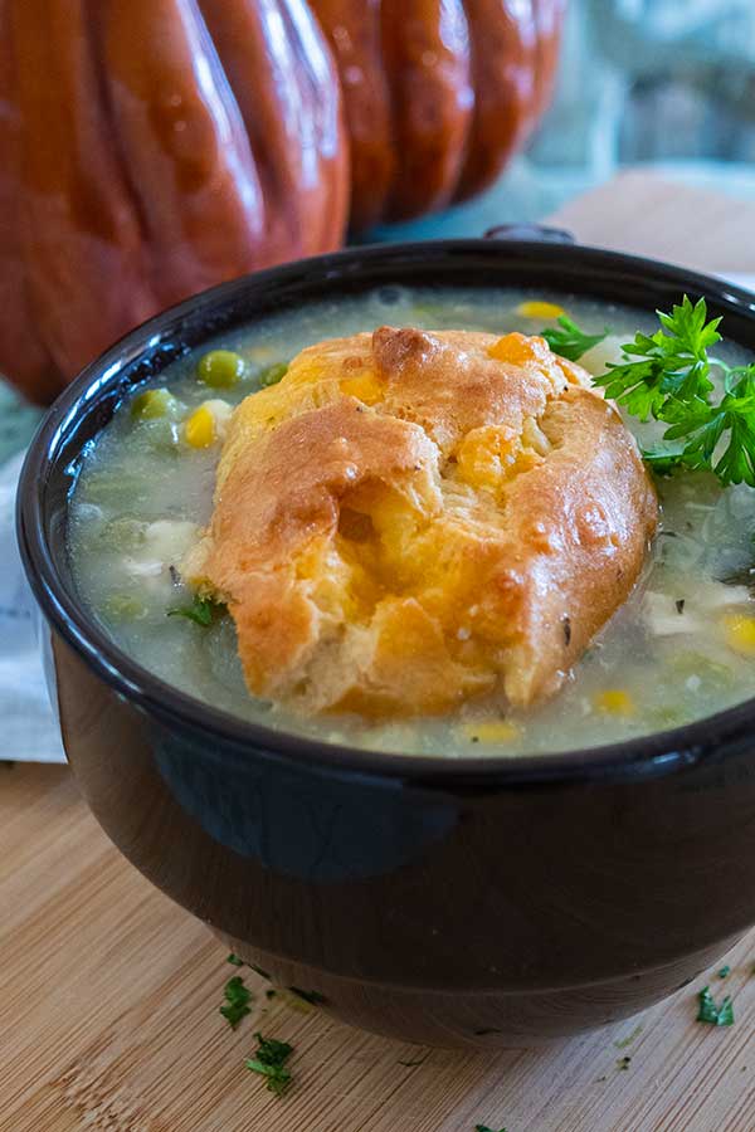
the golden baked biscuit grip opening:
55 millimetres.
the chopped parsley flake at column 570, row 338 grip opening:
7 millimetres.
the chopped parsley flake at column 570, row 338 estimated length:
11 millimetres.
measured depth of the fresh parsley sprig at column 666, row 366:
344 millimetres.
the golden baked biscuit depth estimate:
317 millimetres.
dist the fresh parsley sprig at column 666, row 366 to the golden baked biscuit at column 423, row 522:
53 millimetres.
